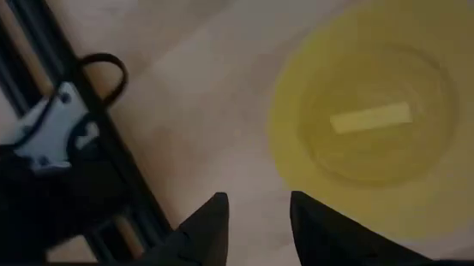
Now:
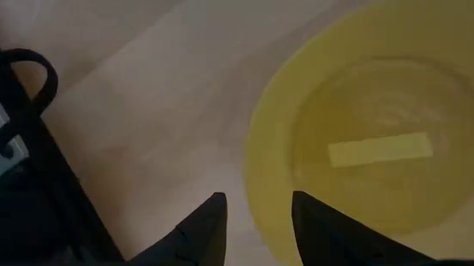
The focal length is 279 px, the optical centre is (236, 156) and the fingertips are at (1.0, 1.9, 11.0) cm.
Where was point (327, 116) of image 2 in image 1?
[329, 94]
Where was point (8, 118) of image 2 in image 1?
[86, 107]
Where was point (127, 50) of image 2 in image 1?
[174, 50]
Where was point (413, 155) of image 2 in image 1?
[398, 121]
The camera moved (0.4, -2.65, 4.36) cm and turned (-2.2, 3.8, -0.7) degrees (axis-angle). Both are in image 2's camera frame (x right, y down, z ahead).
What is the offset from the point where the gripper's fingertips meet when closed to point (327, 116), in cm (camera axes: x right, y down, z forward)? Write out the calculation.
In image 1: (329, 94)
Lens distortion: small
Without the rotation = (329, 94) rotated by (2.2, -3.8, 0.7) degrees = (310, 85)
Shift in y = 85 - 116 = -31 px
Pixels from centre = 85 - 156 = -71 px
Depth = (focal length * move down - pixels from centre * move ahead) / shift = (279 * (-2.65) - (-71) * 4.36) / (-31) = (-739.35 - (-309.56)) / (-31) = -429.79 / (-31) = 13.9 cm
Right of the camera = (x - centre x) * depth / focal length = (327 - 236) * 13.9 / 279 = 4.5 cm
Down from the camera = (y - centre y) * depth / focal length = (116 - 156) * 13.9 / 279 = -2.0 cm
Offset = (right, down, depth) - fingertips = (4.5, -2.0, 13.9) - (1.0, 1.9, 11.0) = (3.5, -3.9, 2.9) cm
Would the fingertips close on that exact spot? no
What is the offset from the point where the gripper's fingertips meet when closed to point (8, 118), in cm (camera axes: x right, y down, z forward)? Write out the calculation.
In image 1: (86, 107)
Lens distortion: small
Without the rotation = (86, 107) rotated by (2.2, -3.8, 0.7) degrees = (61, 92)
Shift in x = 61 - 8 = 53 px
Pixels from centre = 61 - 236 = -175 px
Depth = (focal length * move right - pixels from centre * move ahead) / shift = (279 * 0.4 - (-175) * 4.36) / 53 = (111.6 - (-763)) / 53 = 874.6 / 53 = 16.5 cm
Right of the camera ~ -13.7 cm
Down from the camera ~ -2.3 cm
Offset = (right, down, depth) - fingertips = (-13.7, -2.3, 16.5) - (1.0, 1.9, 11.0) = (-14.7, -4.2, 5.5) cm
Would the fingertips close on that exact spot? no
